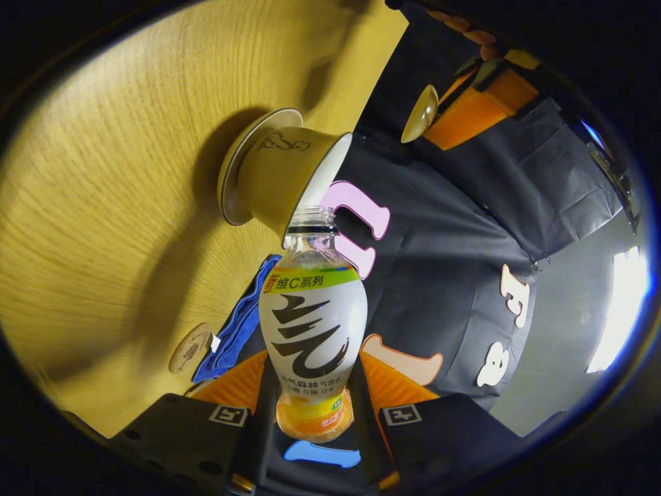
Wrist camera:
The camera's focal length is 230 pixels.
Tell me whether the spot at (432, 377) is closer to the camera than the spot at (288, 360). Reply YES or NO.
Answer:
NO
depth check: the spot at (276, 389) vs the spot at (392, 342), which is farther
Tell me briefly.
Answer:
The spot at (392, 342) is farther.
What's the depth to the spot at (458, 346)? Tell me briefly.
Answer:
Maybe 66.5 cm.
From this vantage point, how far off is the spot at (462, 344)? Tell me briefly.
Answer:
Roughly 67.1 cm.
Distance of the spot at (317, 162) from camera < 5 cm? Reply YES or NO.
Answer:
NO
